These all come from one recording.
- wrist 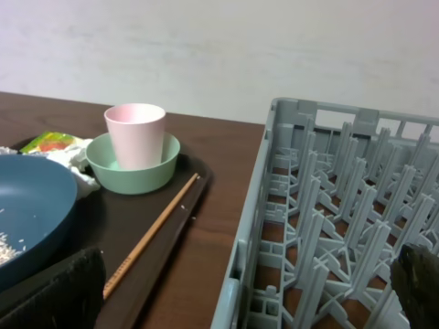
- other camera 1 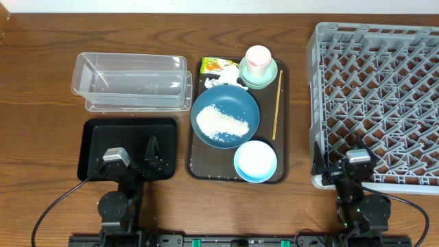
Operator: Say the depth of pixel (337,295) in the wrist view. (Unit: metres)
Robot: About 0.253 m
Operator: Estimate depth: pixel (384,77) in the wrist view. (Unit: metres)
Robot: About 0.515 m
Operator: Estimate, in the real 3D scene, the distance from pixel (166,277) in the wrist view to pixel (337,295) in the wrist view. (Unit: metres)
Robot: About 0.156 m
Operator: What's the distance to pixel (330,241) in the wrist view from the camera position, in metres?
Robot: About 0.299 m
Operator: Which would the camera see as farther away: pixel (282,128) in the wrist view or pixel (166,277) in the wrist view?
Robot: Pixel (282,128) in the wrist view
